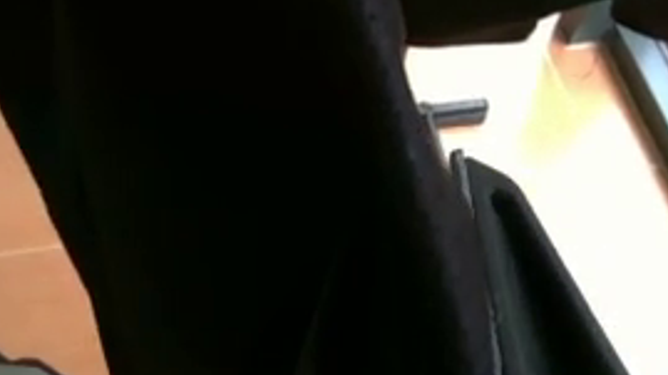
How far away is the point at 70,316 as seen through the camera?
45.50 inches

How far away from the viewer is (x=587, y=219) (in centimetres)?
128.9

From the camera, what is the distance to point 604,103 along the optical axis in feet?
4.693

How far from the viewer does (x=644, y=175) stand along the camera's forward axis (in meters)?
1.345

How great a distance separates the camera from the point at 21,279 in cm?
118.2

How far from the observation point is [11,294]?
1.170 m

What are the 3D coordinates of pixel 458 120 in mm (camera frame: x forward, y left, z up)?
(1395, -215, 116)

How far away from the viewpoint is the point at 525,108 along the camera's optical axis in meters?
1.416

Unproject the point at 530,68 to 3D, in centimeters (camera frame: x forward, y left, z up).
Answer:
(146.7, -36.0, 21.8)

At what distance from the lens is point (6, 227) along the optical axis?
1225mm

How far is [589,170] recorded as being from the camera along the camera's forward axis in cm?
134.7
